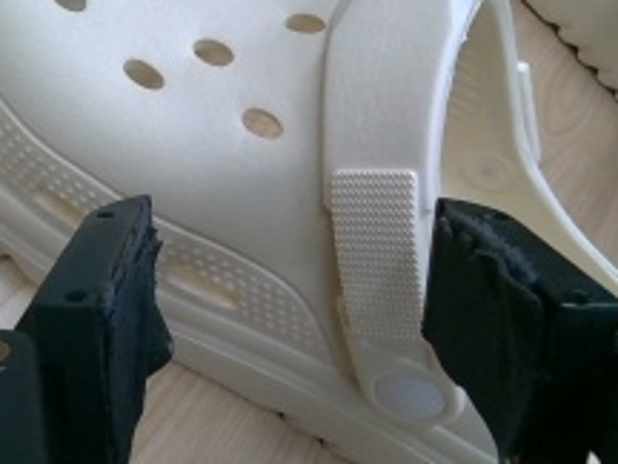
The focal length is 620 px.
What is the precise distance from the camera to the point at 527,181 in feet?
0.620

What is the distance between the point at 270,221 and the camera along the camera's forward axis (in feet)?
0.436

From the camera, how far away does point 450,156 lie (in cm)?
19.5

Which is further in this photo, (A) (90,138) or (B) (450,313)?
(A) (90,138)

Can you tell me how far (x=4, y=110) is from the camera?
0.425 ft

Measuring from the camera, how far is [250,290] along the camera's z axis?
0.469ft

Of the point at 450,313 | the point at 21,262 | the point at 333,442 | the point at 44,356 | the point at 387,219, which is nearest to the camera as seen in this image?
the point at 44,356

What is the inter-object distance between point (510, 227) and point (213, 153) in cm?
6.3

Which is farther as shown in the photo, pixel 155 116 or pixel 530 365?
pixel 155 116

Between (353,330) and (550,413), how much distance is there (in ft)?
0.194

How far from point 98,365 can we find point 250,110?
0.076 m

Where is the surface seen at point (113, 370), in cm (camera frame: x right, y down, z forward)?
(-2.4, 1.7, 7.4)

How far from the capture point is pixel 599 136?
0.332 m

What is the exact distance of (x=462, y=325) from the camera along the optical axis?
9.7 cm

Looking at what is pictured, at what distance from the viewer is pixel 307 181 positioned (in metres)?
0.131

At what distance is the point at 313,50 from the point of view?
13.6 cm

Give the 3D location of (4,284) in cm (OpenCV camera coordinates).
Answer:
(-8.3, 1.4, 16.0)

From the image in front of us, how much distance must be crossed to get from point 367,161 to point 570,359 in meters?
0.056

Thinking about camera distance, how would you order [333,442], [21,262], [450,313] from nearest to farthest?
[450,313], [21,262], [333,442]

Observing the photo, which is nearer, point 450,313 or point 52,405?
point 52,405

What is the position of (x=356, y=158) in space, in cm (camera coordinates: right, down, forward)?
(0.9, -1.4, 12.3)

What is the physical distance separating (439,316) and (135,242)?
1.96 inches

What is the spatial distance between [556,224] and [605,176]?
148 mm
